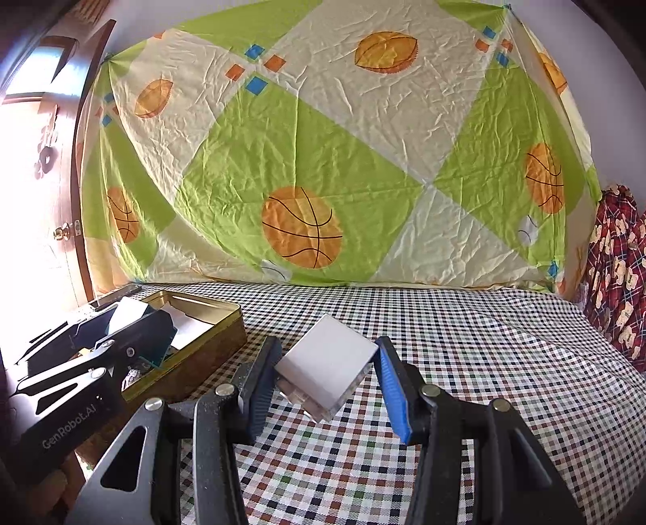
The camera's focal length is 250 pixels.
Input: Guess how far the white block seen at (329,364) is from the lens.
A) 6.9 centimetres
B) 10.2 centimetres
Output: B
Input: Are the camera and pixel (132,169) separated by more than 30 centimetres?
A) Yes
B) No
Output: A
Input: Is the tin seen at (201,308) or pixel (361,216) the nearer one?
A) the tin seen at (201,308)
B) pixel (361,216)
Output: A
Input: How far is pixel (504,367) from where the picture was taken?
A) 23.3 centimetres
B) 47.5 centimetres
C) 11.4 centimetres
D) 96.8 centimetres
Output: A
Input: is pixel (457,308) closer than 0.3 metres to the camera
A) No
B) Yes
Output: A
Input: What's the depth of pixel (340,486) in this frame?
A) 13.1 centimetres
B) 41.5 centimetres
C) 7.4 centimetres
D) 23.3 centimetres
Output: A
